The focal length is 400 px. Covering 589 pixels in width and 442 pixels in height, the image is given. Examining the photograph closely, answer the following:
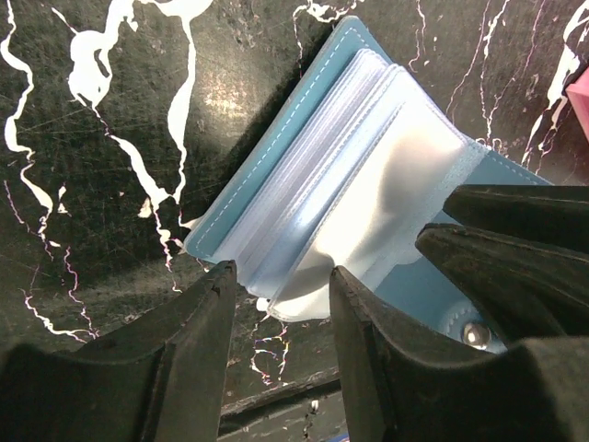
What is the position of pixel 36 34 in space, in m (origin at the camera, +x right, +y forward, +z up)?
(-0.068, 0.102, 0.049)

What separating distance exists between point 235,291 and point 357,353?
2.57 inches

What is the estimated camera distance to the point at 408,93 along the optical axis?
0.141 metres

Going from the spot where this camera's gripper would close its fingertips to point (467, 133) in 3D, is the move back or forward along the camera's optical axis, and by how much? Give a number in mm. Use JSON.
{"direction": "forward", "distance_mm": 48}

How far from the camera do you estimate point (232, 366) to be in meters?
0.210

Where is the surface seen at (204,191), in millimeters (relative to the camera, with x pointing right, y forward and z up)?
(-34, 149, 11)

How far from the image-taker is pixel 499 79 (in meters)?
0.188

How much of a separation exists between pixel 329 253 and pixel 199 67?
81 millimetres

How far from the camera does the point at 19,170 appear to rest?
0.117 metres

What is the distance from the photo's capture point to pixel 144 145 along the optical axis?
0.130 metres

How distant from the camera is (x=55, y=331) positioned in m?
0.151

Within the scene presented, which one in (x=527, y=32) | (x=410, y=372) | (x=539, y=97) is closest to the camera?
(x=410, y=372)

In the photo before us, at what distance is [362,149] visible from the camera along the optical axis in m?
0.142

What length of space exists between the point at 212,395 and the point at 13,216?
0.084 meters

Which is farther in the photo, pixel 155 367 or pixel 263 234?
pixel 263 234

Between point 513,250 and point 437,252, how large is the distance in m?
0.025

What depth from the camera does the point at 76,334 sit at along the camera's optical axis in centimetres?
15.6

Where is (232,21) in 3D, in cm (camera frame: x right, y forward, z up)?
(-1.9, 12.2, 6.1)

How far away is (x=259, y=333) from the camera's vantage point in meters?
0.206

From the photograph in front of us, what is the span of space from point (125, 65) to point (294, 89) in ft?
0.183

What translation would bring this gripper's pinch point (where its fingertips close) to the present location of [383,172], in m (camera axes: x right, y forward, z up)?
(0.038, 0.002, 0.037)

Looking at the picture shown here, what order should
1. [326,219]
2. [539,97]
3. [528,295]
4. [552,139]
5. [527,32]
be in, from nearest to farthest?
[528,295]
[326,219]
[527,32]
[539,97]
[552,139]

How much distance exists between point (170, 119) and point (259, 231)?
0.165 ft

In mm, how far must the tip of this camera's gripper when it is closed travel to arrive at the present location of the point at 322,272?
19

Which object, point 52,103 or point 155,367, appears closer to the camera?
point 155,367

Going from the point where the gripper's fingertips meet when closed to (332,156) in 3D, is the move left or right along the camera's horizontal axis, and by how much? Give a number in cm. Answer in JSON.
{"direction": "right", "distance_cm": 1.8}

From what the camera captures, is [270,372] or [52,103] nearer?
[52,103]
